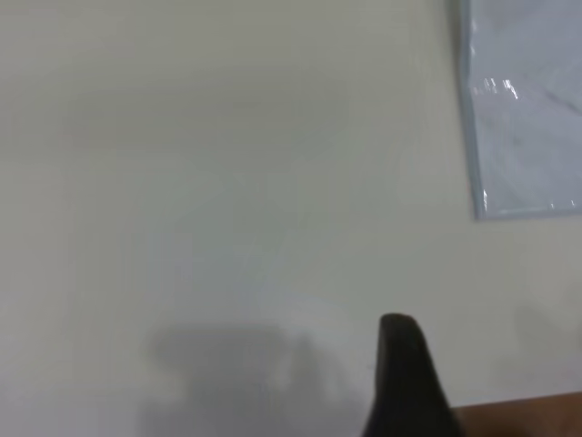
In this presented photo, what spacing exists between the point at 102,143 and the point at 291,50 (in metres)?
0.175

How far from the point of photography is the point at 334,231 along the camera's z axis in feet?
1.465

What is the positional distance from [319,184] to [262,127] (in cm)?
6.7

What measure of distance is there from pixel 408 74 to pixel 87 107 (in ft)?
0.879

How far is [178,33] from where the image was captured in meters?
0.472

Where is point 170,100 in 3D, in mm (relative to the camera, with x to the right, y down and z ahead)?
(-104, -102, 459)

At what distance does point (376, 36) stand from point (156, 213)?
0.241 m

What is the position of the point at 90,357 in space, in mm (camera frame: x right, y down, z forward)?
(-152, 97, 413)

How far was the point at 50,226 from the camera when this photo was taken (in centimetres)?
43.0

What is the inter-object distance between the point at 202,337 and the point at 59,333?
0.341 ft

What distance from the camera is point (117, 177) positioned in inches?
17.40

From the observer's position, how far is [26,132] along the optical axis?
44.3cm

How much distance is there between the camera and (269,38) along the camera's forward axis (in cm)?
47.7

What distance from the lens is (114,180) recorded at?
1.448 feet

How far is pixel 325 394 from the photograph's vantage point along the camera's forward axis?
42.1 cm

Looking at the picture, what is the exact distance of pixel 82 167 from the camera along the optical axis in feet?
1.448

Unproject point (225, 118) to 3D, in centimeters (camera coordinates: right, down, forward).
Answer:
(-5.9, -8.8, 45.9)

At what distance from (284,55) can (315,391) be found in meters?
0.276
